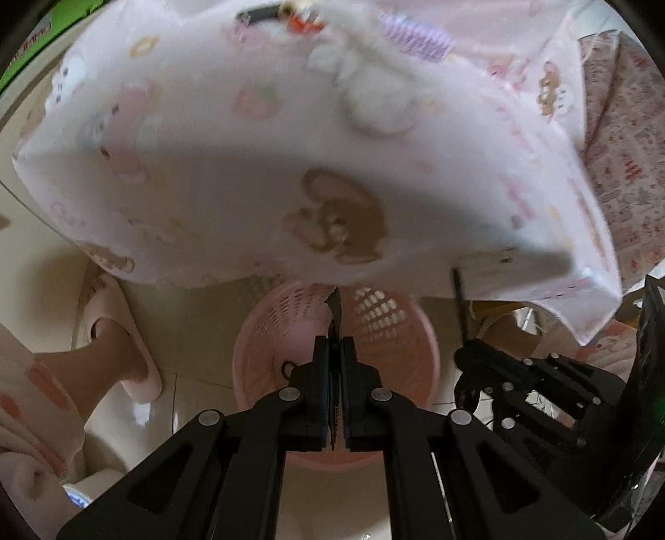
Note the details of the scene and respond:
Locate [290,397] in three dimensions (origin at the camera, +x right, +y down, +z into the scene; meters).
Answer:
(-0.014, 0.041, 0.076)

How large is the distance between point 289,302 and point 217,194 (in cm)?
24.0

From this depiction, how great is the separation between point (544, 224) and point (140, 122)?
0.217m

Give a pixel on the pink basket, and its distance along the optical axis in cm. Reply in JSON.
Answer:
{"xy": [404, 365], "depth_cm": 35.0}

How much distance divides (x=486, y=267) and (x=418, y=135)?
0.088m

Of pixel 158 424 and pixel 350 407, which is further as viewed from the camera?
pixel 158 424

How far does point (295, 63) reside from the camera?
105 mm

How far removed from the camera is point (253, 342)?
0.279m

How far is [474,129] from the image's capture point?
0.408 ft

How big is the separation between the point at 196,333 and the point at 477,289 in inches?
18.00

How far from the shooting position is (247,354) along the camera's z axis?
0.870 ft

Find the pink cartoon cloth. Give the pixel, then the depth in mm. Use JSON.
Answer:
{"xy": [248, 143], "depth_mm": 83}

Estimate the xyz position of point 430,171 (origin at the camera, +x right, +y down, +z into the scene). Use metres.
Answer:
(0.041, -0.042, 0.098)

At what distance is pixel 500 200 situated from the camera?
107 mm

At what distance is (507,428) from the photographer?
8.7cm

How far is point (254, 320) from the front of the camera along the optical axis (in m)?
0.260

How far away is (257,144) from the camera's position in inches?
3.29

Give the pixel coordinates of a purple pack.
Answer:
(417, 37)

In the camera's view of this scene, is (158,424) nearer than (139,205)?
No

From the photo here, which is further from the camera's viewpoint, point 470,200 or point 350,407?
point 470,200
